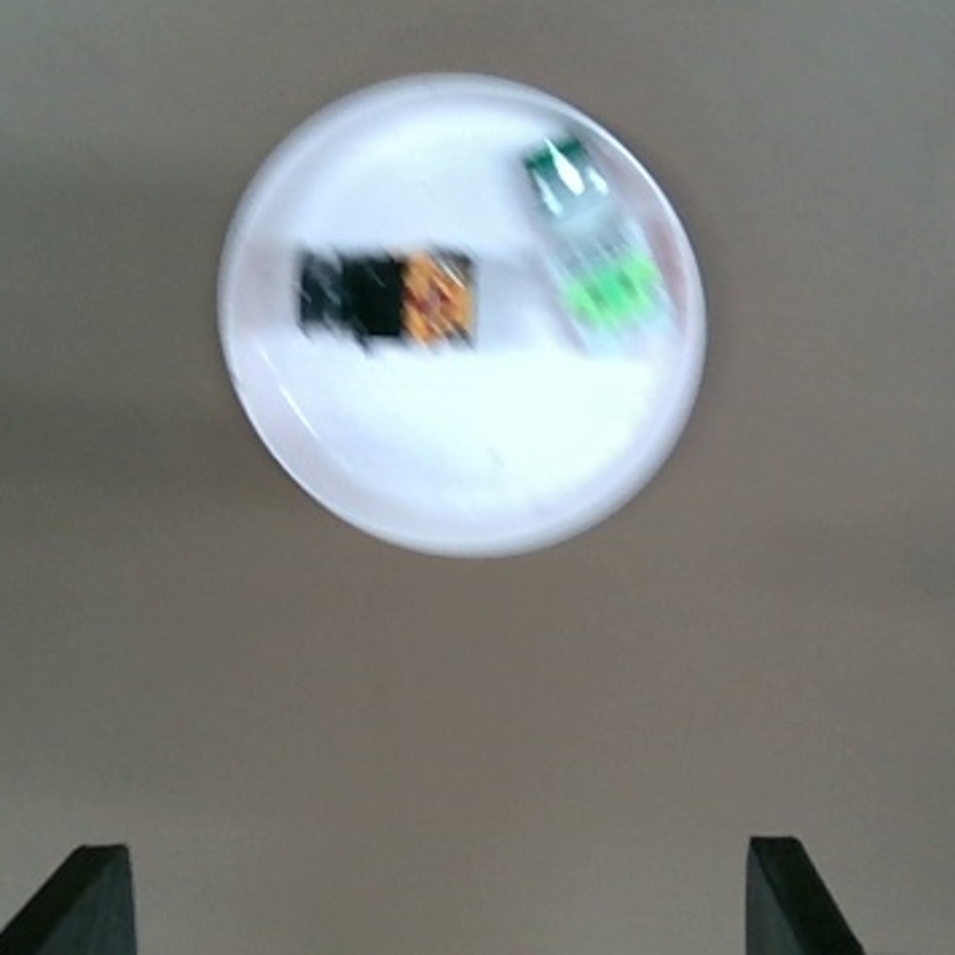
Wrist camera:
<question>Should you shift left or right to be lined up with the orange switch at pixel (390, 299)?</question>
<answer>Left.</answer>
<question>Distance of the white plate at pixel (452, 473) from the gripper fingertips?</question>
<answer>Around 0.285 m.</answer>
<question>Advance the TCP 0.11 m along its approach direction: would it remain short of the orange switch at pixel (390, 299)? (yes/no)</question>
<answer>Yes.</answer>
<question>What's the image-vertical offset of the orange switch at pixel (390, 299) from the gripper's line in the wrist camera?</question>
<answer>Up 0.106 m.</answer>
